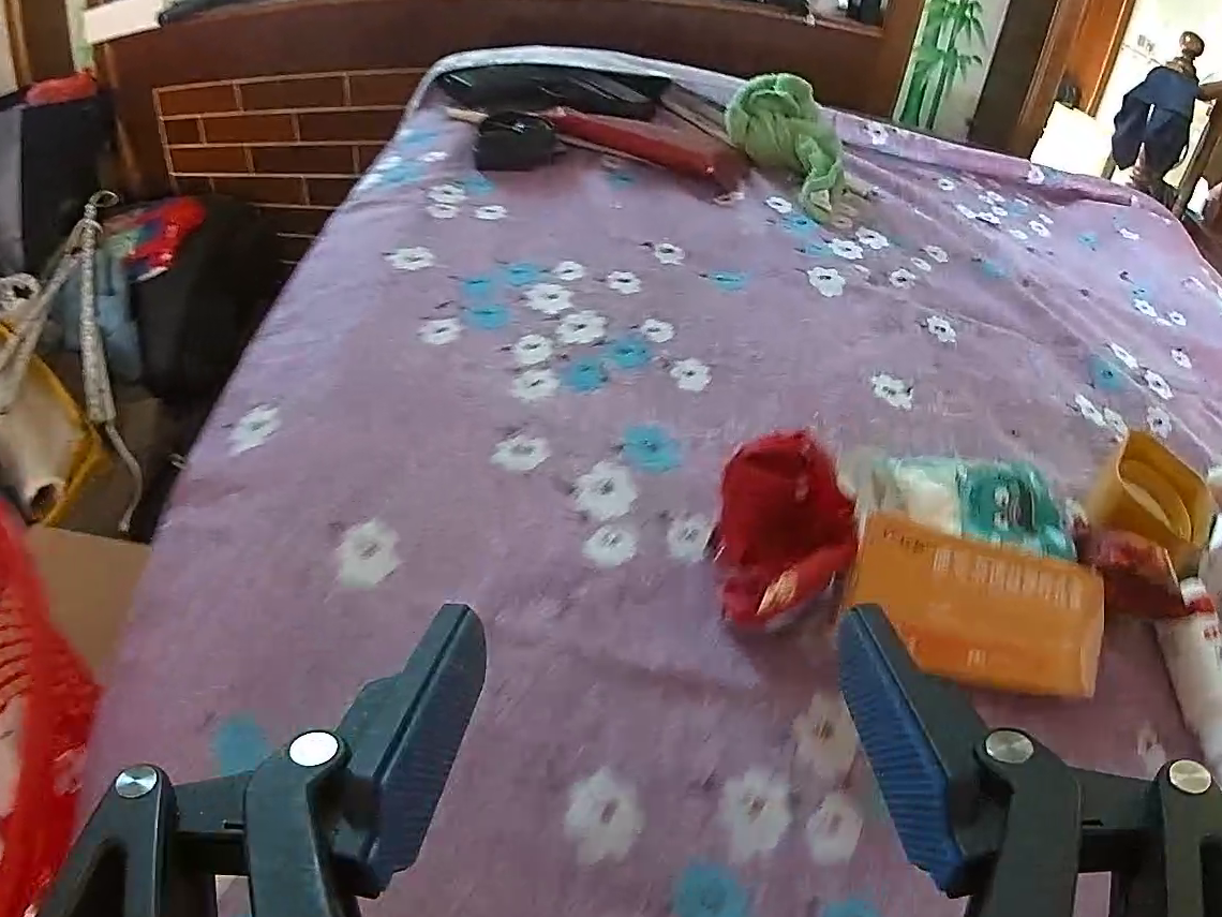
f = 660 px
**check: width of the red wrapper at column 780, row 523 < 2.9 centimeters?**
nope

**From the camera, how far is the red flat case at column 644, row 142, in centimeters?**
44.2 centimeters or so.

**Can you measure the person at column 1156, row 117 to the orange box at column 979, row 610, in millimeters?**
About 3045 millimeters, straight-line.

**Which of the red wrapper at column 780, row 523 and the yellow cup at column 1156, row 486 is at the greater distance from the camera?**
Farther: the yellow cup

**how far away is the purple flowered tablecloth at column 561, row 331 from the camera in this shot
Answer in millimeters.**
About 307 millimeters.

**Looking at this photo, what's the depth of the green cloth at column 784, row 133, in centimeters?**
That's 46.0 centimeters.

